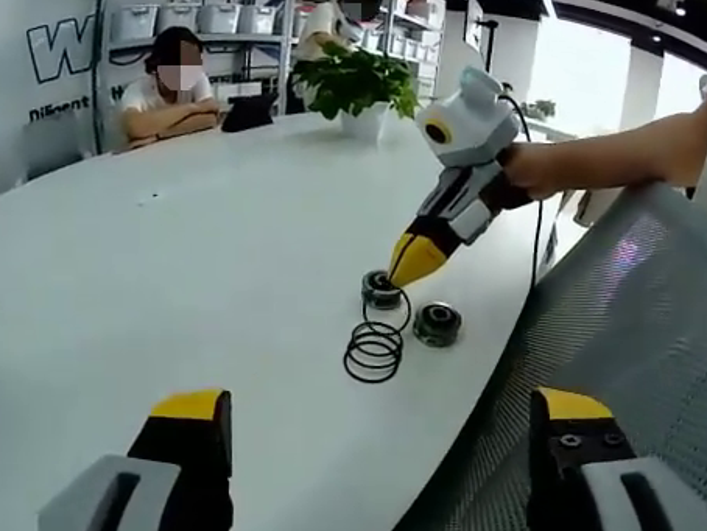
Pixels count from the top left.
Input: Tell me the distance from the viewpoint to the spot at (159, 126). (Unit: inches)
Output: 35.7
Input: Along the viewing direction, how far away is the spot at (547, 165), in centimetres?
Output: 25.5
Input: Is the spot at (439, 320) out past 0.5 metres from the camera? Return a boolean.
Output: False
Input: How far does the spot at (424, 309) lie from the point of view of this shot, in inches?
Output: 11.3
